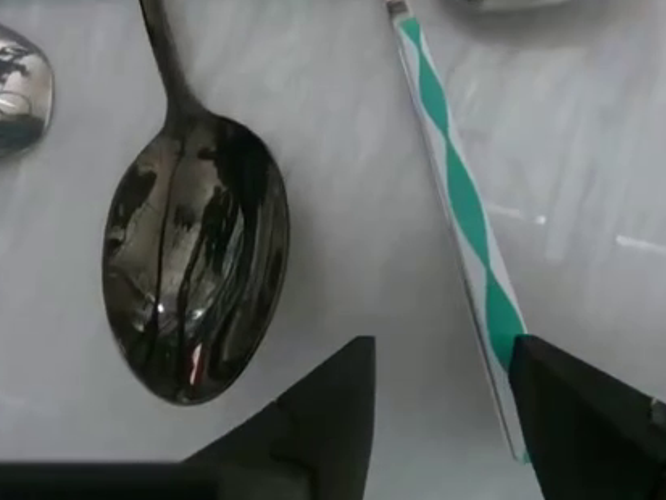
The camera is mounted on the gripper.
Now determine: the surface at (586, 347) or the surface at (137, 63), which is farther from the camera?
The surface at (137, 63).
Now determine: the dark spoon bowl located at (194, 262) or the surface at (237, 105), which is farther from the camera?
The surface at (237, 105).
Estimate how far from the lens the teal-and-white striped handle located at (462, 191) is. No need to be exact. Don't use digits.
Five inches.
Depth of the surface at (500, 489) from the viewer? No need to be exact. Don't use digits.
Four inches.
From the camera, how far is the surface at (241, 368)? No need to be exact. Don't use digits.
Four inches.
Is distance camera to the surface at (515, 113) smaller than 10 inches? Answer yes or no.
Yes.
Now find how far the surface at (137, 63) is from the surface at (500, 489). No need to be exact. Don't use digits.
Five inches.
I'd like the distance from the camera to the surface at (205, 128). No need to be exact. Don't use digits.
Five inches.
